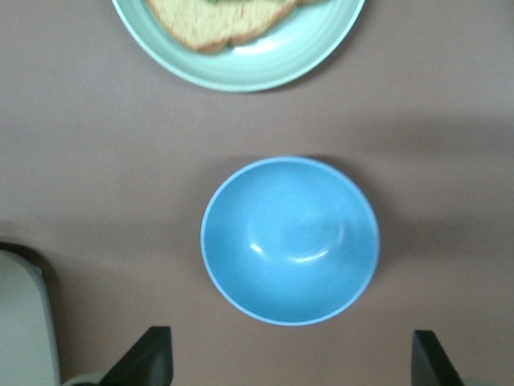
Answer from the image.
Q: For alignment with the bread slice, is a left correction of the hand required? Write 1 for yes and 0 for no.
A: 1
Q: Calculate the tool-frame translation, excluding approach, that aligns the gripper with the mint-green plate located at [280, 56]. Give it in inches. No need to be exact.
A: left 1 inch, up 6 inches
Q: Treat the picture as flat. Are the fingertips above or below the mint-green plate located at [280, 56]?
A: below
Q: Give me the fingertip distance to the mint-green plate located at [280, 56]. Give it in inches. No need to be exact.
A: 9 inches
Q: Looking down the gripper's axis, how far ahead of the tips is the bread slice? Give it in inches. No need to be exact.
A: 6 inches
